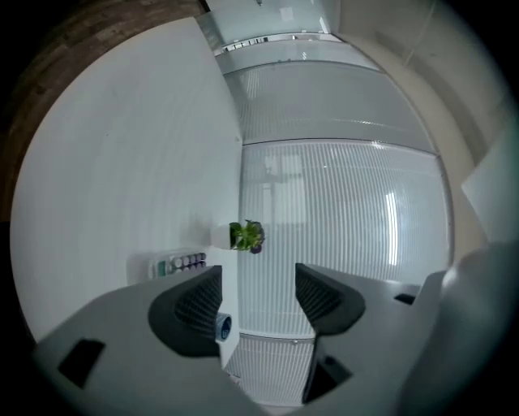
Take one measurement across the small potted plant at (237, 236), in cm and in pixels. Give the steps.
Actual size ~ 7.1 cm
Opposite edges: (235, 250), (240, 224)
Size in pixels = sqrt((240 - 235)**2 + (250 - 224)**2) = 26 px
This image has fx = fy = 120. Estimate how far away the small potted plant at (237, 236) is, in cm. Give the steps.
Distance = focal length * actual size / size in pixels = 120 * 7.1 / 26 = 32.8 cm
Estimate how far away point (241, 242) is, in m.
0.318
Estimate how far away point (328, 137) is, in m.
0.546
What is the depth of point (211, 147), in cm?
36.4
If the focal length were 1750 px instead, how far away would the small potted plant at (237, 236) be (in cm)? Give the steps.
Distance = focal length * actual size / size in pixels = 1750 * 7.1 / 26 = 477.9 cm
